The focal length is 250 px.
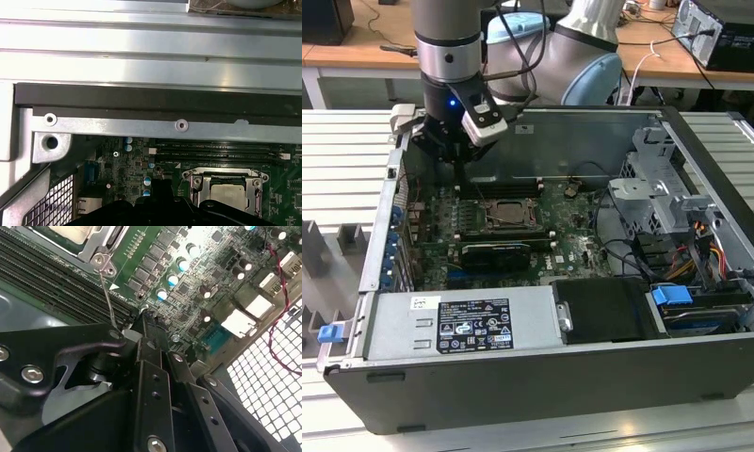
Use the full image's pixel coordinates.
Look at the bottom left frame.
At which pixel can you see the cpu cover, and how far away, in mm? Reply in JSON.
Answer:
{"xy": [98, 233], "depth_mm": 173}

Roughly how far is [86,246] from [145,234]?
4.5cm

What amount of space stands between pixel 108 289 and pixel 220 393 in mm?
130

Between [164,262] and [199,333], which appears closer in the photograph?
[164,262]

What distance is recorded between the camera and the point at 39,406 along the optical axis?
0.221 feet

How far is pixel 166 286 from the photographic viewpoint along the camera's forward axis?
0.20 m

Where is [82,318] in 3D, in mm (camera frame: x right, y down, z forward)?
(-61, -18, 215)

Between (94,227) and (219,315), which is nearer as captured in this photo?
(94,227)

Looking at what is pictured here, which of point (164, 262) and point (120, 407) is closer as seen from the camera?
point (120, 407)

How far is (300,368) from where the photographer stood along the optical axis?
149mm

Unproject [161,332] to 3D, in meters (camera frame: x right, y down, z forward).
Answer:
(0.006, -0.004, 0.146)

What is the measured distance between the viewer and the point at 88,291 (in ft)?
0.66

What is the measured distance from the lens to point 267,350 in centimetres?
17.6

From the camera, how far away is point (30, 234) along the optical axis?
0.17 meters

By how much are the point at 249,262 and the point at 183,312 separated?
0.06 metres

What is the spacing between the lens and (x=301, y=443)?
0.13 metres

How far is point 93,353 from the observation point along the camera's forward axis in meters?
0.10

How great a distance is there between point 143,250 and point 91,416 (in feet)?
0.49
